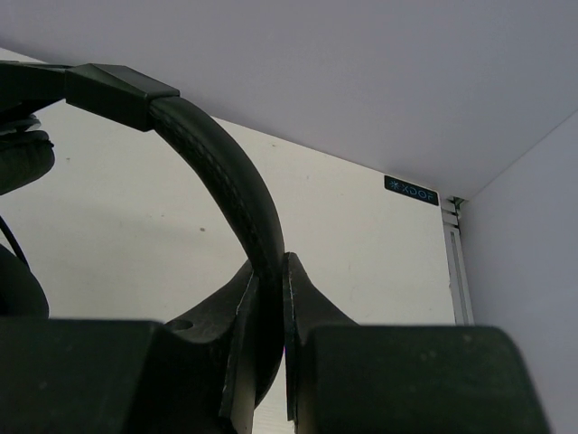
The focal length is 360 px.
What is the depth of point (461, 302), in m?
0.554
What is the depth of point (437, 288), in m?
0.541
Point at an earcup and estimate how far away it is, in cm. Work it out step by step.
Location: (27, 155)
Edge pixels: (27, 132), (27, 183)
Size in pixels = 183 - 132 = 51 px
Physical size: about 1.8 cm
Depth = focal length * physical size / size in pixels = 360 * 1.8 / 51 = 12.7 cm
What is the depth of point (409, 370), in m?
0.031
